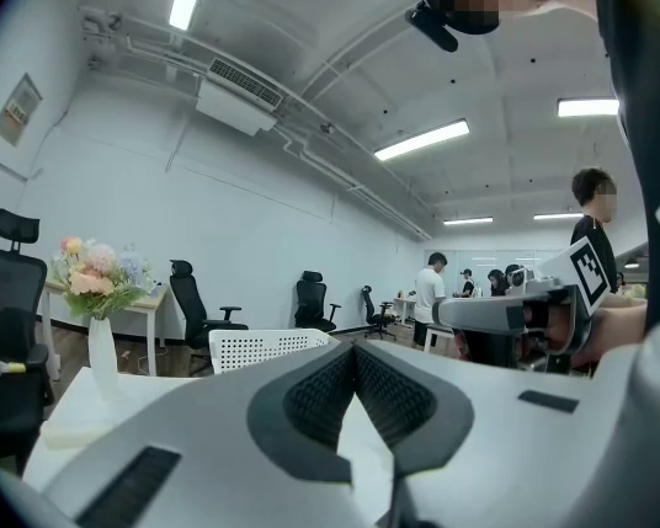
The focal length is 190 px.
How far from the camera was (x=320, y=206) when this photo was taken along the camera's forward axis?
3.26 m

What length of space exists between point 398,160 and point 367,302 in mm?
3099

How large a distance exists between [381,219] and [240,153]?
3.37m

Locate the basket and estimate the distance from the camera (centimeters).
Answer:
(261, 348), 55.2 centimeters

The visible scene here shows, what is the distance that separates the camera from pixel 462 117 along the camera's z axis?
188.1 centimetres

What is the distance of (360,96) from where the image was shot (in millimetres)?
2022

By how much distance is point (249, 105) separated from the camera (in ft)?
5.33

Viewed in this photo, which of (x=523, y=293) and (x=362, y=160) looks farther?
(x=362, y=160)

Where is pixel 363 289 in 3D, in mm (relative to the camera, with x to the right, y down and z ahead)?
(713, 558, 3895)

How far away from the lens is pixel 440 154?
2878 mm

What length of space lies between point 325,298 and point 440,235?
14.390 ft

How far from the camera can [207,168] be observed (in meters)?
2.06

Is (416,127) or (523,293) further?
(416,127)

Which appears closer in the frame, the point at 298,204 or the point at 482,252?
the point at 298,204

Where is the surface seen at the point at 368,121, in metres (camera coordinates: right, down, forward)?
(0.581, -2.327, 2.484)

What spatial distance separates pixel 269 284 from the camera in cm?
275.6

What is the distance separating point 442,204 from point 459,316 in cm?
561.6

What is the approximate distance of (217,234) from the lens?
2258 millimetres
